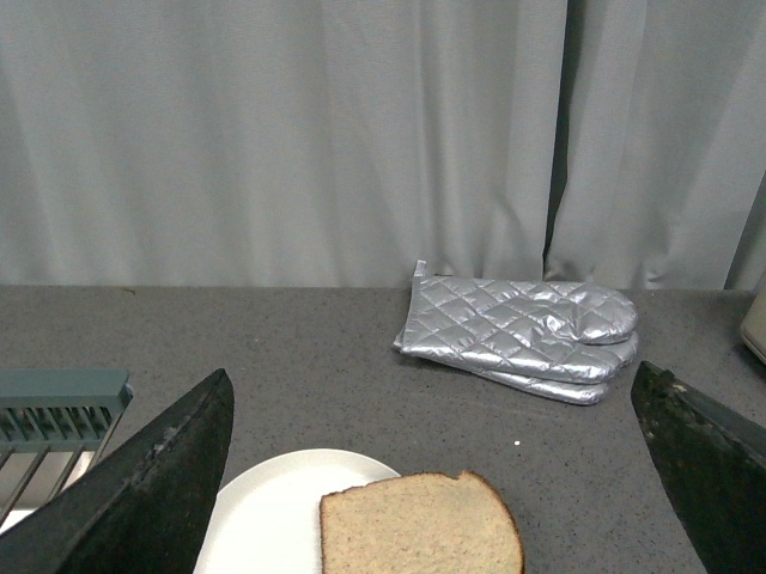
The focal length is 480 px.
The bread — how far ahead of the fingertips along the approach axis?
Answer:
About 128 mm.
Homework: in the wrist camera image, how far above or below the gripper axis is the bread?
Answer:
Down 237 mm.
